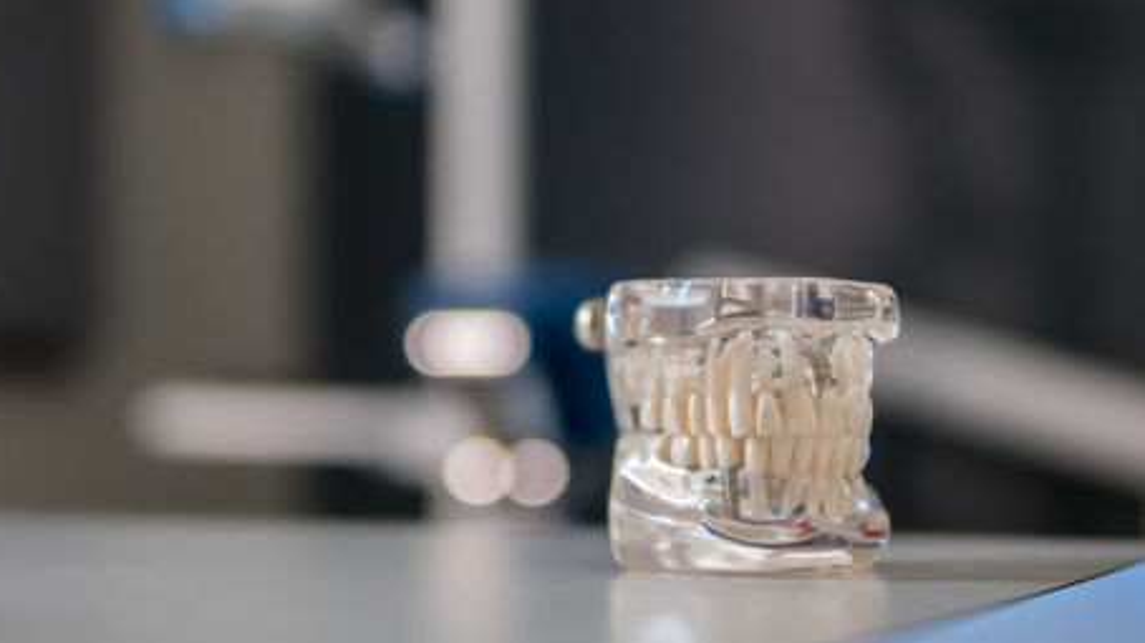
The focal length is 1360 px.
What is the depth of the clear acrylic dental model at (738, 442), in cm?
48.9
